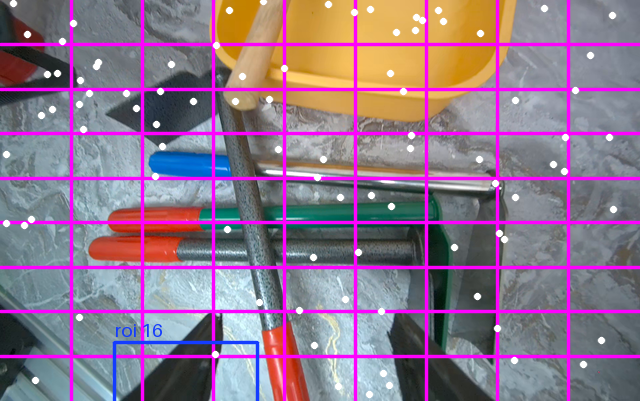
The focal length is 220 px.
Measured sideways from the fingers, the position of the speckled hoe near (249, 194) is 0.055 metres left.
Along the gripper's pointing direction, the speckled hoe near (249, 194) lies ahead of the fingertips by 0.122 metres.
